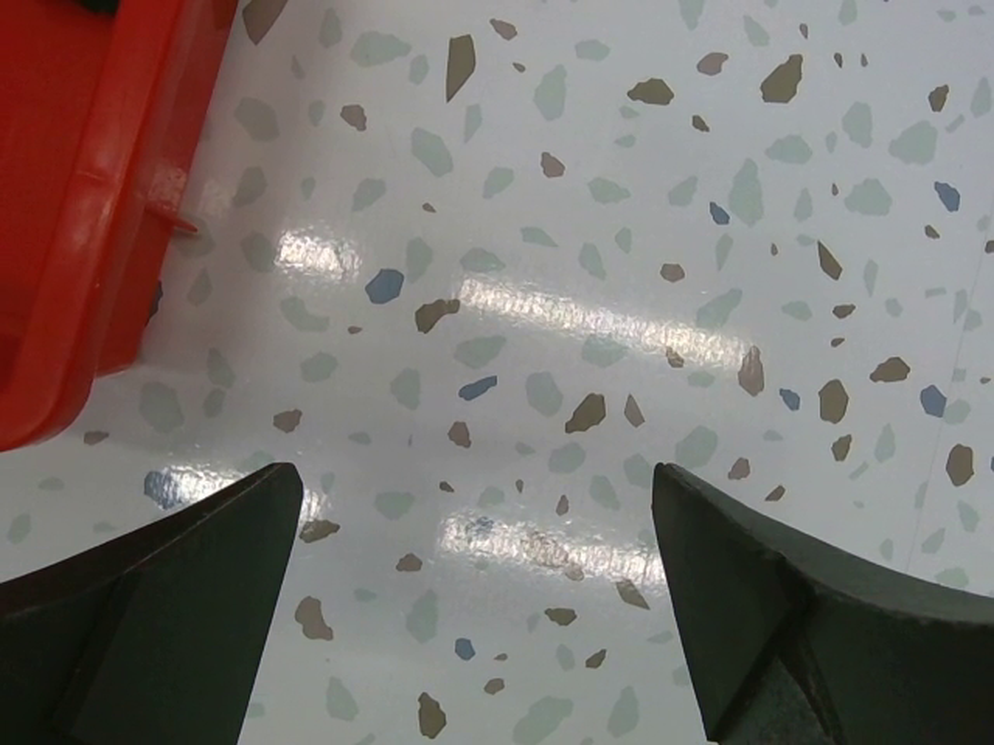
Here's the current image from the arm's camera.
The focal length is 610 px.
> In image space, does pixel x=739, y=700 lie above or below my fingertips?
Below
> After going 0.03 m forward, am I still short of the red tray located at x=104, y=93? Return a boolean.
True
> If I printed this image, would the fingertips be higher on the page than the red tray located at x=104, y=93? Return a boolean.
False
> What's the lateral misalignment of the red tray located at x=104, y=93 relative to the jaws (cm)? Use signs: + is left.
+9.1
